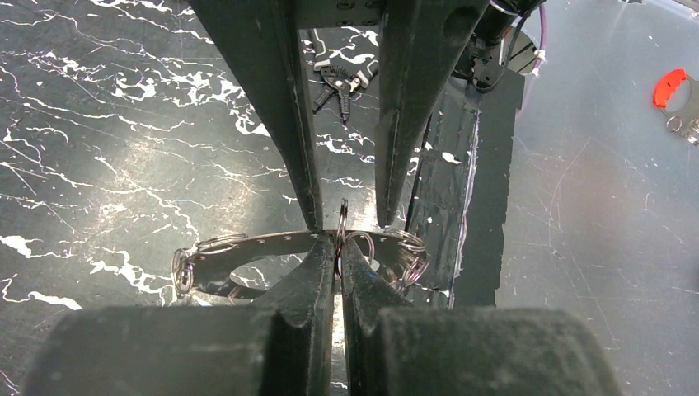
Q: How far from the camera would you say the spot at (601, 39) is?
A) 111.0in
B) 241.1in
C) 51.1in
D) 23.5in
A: D
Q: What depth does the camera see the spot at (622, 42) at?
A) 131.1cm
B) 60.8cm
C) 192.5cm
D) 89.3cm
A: B
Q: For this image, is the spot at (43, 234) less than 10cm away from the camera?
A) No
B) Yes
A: A
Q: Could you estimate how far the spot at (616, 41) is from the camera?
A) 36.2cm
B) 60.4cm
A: B
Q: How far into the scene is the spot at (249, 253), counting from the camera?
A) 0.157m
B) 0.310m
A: A
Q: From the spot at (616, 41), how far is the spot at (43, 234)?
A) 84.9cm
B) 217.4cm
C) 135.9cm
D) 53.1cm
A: A
